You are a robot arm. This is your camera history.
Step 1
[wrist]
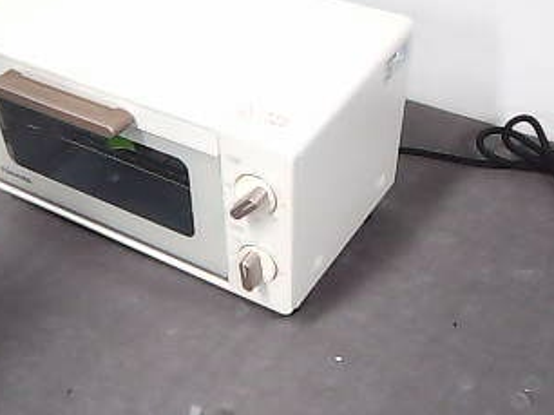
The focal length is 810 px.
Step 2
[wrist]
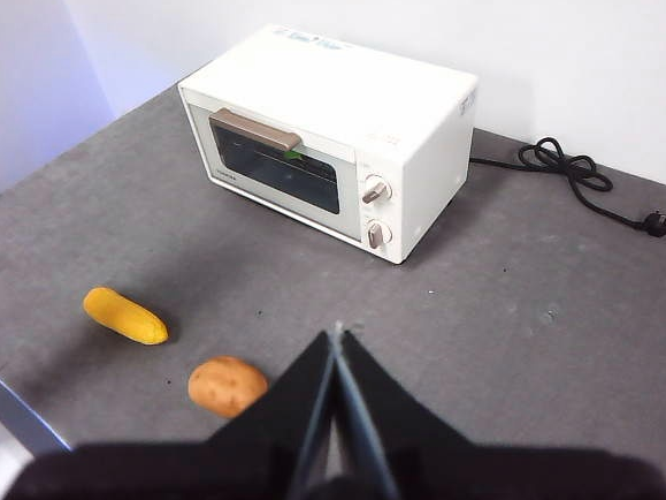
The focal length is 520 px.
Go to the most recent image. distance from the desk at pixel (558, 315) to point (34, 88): 146.7 centimetres.
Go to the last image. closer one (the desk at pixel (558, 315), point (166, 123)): The desk at pixel (558, 315).
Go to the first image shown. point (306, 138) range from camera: 60.1 centimetres.
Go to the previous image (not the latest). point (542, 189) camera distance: 86.2 centimetres.
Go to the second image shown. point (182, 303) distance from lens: 71.1 centimetres.
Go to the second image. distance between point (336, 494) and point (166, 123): 100.0 centimetres.
